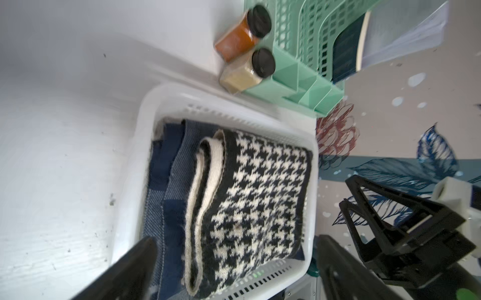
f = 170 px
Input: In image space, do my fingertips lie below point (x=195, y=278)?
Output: No.
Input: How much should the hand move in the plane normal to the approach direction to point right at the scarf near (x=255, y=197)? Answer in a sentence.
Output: It's 0.026m right and 0.084m down in the gripper's frame.
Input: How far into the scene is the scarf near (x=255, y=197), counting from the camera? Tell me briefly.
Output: Roughly 0.244m.
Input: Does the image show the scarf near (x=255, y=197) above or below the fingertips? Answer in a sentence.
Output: The scarf near (x=255, y=197) appears above the fingertips in the image.
